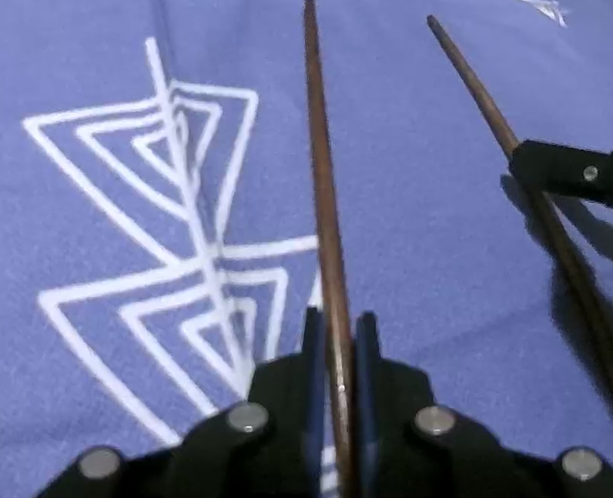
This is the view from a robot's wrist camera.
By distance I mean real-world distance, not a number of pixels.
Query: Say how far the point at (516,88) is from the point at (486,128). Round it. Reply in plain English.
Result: I'd say 5 centimeters.
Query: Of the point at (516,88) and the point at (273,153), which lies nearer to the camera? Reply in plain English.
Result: Going with the point at (273,153).
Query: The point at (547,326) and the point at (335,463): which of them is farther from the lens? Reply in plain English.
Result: The point at (547,326) sits farther back.
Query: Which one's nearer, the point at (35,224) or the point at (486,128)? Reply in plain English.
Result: The closer one is the point at (35,224).
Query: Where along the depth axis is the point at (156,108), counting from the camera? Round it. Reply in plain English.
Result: 15 centimeters, roughly.
